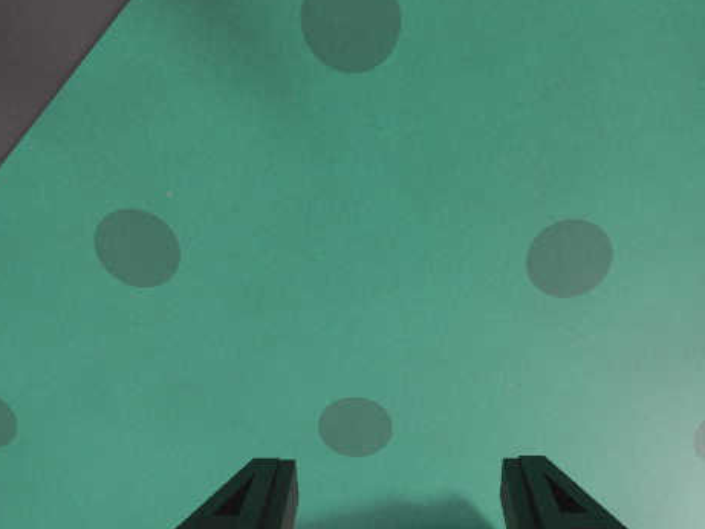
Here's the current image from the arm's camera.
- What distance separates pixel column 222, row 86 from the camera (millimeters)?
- The depth of pixel column 222, row 86 is 109mm.
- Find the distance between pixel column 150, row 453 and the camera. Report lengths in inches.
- The estimated depth of pixel column 150, row 453 from the camera is 5.6in.
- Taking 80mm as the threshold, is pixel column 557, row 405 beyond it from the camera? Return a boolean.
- True
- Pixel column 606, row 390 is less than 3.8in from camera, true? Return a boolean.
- False
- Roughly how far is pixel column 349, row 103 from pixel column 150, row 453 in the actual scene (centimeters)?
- The actual distance between pixel column 349, row 103 and pixel column 150, row 453 is close to 8.9cm.
